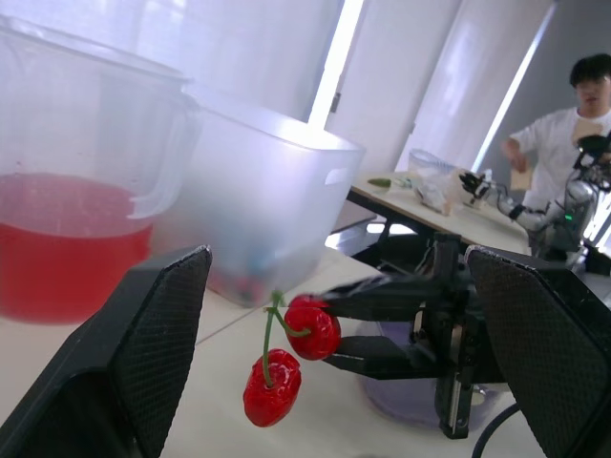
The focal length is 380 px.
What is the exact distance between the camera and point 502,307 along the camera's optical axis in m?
0.08

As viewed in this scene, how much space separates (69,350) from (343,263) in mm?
683

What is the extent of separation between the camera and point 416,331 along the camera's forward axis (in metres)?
0.22

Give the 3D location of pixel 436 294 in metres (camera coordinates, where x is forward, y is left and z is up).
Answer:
(0.208, -0.072, -0.036)

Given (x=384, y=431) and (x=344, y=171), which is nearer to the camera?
(x=384, y=431)

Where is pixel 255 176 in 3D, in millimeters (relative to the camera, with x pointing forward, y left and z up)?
(428, 58, 59)

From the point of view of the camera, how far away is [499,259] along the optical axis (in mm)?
85

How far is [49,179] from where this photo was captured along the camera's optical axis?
320 mm

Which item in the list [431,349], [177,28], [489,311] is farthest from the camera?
[177,28]

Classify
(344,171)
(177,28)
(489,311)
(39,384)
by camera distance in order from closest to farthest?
1. (39,384)
2. (489,311)
3. (344,171)
4. (177,28)

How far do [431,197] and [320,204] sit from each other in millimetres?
1132

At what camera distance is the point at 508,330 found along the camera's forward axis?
0.08 meters

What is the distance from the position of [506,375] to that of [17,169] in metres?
0.38

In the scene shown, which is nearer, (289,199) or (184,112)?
(184,112)

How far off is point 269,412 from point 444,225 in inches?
53.32

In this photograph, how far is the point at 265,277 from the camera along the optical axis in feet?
1.58

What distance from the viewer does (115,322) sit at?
6.1cm

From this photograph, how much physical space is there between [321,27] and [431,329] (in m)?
1.25

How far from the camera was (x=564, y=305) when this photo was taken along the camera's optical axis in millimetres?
65

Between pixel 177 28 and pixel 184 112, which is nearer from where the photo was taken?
pixel 184 112

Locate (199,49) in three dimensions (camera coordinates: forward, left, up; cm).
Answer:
(85.4, 24.5, 41.2)

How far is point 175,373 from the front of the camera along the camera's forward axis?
0.07m

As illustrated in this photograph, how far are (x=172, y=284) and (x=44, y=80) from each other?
303mm
